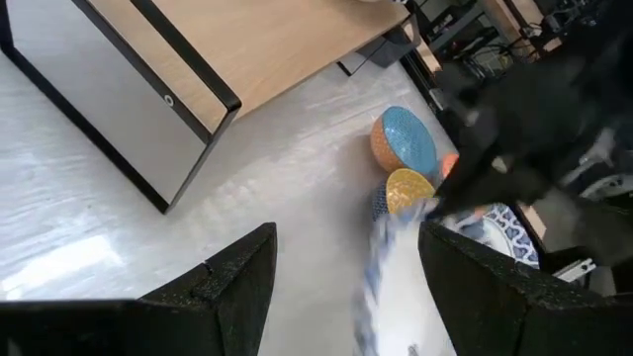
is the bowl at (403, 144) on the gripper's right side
Yes
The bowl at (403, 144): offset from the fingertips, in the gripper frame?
Right: 4.9 inches, down: 2.6 inches, forward: 16.1 inches
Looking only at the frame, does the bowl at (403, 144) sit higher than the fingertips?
Yes
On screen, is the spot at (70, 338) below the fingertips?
Yes
